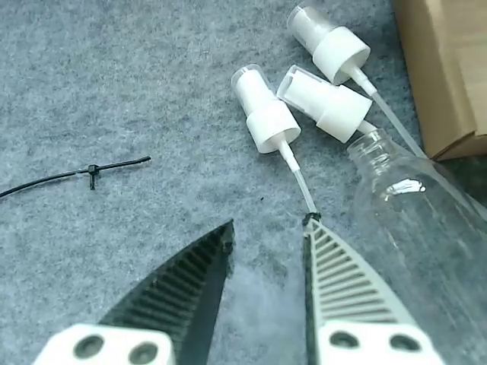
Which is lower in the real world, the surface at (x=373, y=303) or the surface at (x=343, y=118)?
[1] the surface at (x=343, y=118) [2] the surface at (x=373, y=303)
[1]
